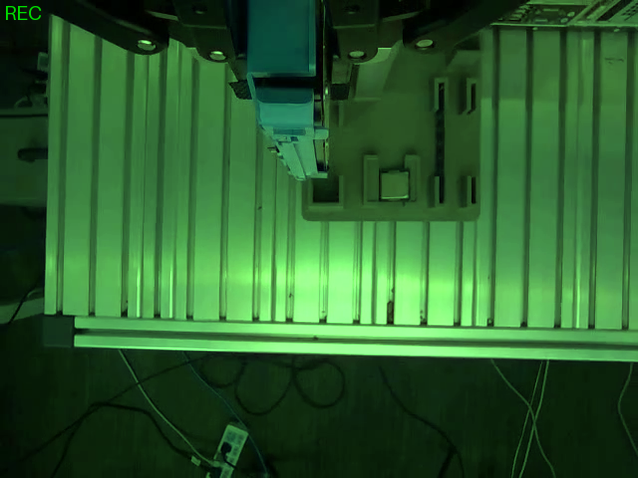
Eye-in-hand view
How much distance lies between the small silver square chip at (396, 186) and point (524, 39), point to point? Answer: 23.7 centimeters
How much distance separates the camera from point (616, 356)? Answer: Somewhere near 46.1 centimeters.
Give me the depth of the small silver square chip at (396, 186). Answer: Looks like 45.1 centimeters.
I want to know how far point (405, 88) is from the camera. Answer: Close to 46.0 centimeters.
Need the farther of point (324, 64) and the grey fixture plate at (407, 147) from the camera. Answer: Probably the grey fixture plate at (407, 147).
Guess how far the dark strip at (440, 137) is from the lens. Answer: It's 45.1 centimeters away.
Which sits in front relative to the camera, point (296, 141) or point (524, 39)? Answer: Point (296, 141), by the look of it.
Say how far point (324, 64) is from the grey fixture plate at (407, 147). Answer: Roughly 34.6 centimeters in a straight line.
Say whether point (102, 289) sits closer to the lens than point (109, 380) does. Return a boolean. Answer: True
